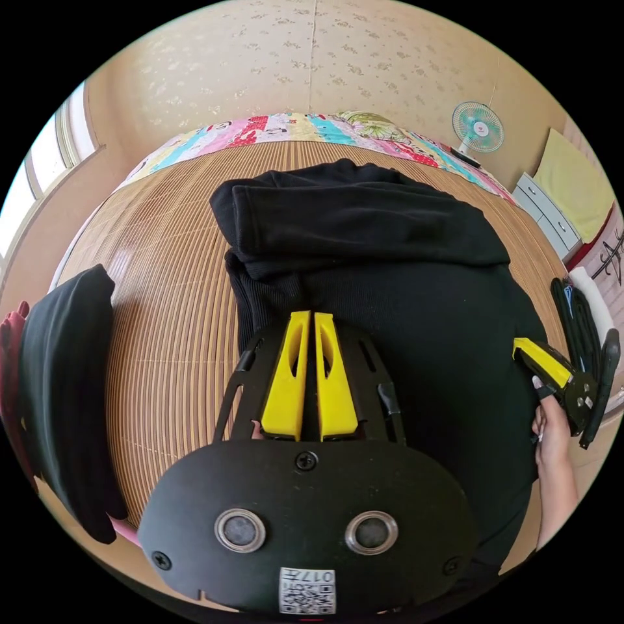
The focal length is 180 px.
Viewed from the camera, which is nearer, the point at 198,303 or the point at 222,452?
the point at 222,452

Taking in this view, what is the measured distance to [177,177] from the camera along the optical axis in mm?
399

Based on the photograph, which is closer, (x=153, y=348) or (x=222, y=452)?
(x=222, y=452)

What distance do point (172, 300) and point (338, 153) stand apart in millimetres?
648

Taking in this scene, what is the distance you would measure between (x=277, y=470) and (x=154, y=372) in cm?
23.3

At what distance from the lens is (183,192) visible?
342 millimetres

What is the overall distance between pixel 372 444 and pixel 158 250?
40.4cm

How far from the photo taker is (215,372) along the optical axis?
0.184 metres

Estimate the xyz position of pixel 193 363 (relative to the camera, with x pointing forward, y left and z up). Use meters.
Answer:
(0.186, 0.142, -0.052)

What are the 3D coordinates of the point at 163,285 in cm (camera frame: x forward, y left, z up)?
(22.5, 23.2, 5.0)

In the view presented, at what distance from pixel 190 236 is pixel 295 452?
0.361 meters

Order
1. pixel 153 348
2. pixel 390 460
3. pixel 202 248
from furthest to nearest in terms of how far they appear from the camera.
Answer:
pixel 202 248
pixel 153 348
pixel 390 460

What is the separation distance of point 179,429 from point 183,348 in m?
0.099

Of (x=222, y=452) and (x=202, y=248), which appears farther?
(x=202, y=248)

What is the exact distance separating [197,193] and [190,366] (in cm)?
41.7

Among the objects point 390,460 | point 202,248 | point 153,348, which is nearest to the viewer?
point 390,460

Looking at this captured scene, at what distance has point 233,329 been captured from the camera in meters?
0.202

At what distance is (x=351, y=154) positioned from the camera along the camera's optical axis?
0.475m

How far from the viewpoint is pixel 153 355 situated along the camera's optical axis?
0.183 metres

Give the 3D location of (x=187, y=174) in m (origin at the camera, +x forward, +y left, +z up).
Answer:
(0.399, 0.410, 0.467)

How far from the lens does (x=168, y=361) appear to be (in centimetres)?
18.3

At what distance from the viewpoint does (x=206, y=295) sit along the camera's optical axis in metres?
0.222

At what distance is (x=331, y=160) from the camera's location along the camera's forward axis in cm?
42.9
